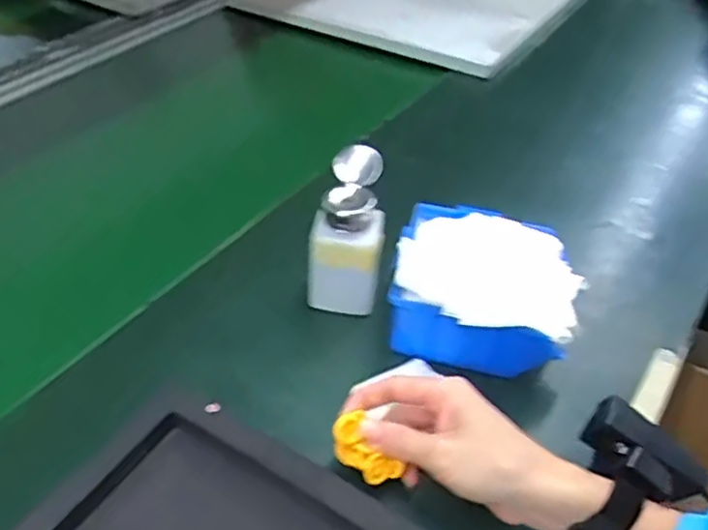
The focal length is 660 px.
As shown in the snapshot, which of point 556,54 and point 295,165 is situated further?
point 295,165

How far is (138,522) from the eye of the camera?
40.1cm

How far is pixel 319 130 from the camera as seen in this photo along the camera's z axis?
3.426ft

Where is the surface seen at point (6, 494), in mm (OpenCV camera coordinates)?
(-234, 155, 443)

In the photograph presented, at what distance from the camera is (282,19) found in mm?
944

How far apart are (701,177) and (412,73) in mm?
381

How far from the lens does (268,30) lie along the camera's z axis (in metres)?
0.987

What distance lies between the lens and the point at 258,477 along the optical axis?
1.397 ft

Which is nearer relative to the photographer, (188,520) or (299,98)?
(188,520)

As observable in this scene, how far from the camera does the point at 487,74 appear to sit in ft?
2.695

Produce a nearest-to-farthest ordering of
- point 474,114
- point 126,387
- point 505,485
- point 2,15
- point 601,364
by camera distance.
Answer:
point 505,485
point 126,387
point 601,364
point 474,114
point 2,15

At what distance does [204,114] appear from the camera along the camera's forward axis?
1.216 m

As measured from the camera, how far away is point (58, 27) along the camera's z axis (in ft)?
3.507

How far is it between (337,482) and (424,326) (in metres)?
0.136

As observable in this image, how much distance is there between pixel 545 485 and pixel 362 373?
179mm

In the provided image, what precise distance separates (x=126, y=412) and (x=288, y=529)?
0.152 metres

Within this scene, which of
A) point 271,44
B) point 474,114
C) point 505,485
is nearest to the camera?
point 505,485

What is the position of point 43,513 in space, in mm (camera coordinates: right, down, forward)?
(-189, 151, 402)

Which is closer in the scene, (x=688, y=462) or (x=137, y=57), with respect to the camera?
(x=688, y=462)

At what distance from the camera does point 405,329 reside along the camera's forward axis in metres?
0.509

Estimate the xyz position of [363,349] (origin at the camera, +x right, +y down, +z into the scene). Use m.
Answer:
(0.008, 0.068, 0.531)

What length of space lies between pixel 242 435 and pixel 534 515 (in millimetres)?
185

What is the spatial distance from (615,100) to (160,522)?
2.451 ft
